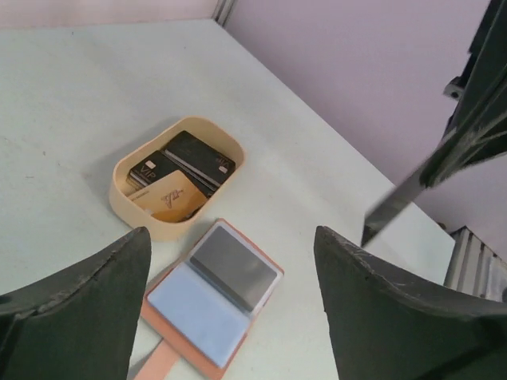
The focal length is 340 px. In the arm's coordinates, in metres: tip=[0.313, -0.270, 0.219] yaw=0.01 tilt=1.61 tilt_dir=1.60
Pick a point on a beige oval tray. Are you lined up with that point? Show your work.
Beige oval tray: at (164, 231)
Spot straight below the gripper: (131, 364)
Gap right in the picture ≈ 0.003 m
Gap up in the picture ≈ 0.121 m
Picture right, in the arm's axes = (cos(yaw), sin(yaw)) = (cos(0.01), sin(0.01)) = (1.000, 0.010)
Picture up, in the arm's axes = (-sin(yaw), cos(yaw)) = (-0.010, 1.000)
Move = gap right × picture right + gap up × picture up = 0.003 × (1.000, 0.010) + 0.121 × (-0.010, 1.000) = (0.002, 0.121) m
Target = tip + move = (0.313, -0.270) + (0.002, 0.121) = (0.315, -0.149) m
Distance to move = √(0.002² + 0.121²) = 0.121 m
Lined up (within 0.02 m)? 0.121 ≥ 0.02, so no
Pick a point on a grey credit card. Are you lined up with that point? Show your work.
Grey credit card: at (223, 259)
Spot straight below the gripper: (131, 364)
Gap right in the picture ≈ 0.073 m
Gap up in the picture ≈ 0.110 m
Picture right, in the arm's axes = (cos(yaw), sin(yaw)) = (cos(0.01), sin(0.01)) = (1.000, 0.010)
Picture up, in the arm's axes = (-sin(yaw), cos(yaw)) = (-0.010, 1.000)
Move = gap right × picture right + gap up × picture up = 0.073 × (1.000, 0.010) + 0.110 × (-0.010, 1.000) = (0.072, 0.111) m
Target = tip + move = (0.313, -0.270) + (0.072, 0.111) = (0.385, -0.159) m
Distance to move = √(0.072² + 0.111²) = 0.132 m
Lined up (within 0.02 m)? 0.132 ≥ 0.02, so no
